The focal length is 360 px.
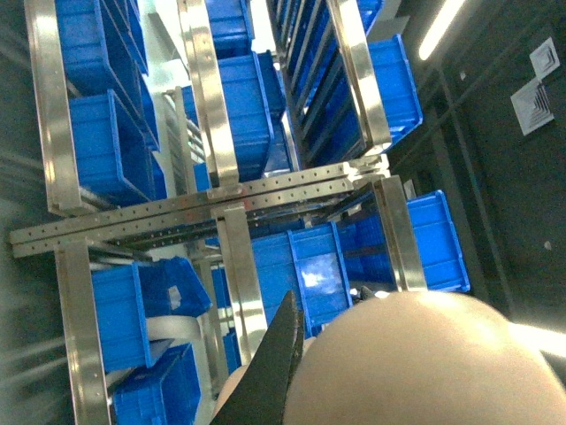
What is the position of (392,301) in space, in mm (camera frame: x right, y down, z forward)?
(21, 17, 73)

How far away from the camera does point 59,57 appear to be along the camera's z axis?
1.303m

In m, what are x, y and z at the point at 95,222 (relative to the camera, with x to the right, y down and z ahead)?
(-0.745, 0.008, 1.345)

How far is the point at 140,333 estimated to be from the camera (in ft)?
3.886

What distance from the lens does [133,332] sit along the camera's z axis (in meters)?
1.192

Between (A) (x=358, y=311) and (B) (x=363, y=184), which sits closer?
(A) (x=358, y=311)

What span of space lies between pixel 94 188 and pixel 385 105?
1.116 meters

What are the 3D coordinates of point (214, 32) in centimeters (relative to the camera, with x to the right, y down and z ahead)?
(-28.8, -70.6, 132.8)

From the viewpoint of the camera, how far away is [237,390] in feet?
0.227

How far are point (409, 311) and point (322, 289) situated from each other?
1.195 m

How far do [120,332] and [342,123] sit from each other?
1.178 metres

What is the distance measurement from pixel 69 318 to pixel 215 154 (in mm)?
714

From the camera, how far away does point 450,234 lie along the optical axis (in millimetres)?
1243

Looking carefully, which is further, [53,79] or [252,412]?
[53,79]

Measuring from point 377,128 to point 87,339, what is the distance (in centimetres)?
119.9

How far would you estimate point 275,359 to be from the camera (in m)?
0.072

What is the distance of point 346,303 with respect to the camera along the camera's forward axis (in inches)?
47.09

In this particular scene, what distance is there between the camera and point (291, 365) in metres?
0.071

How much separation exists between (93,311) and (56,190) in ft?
1.428

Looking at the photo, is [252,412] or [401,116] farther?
[401,116]

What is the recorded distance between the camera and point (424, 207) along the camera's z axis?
4.134 ft
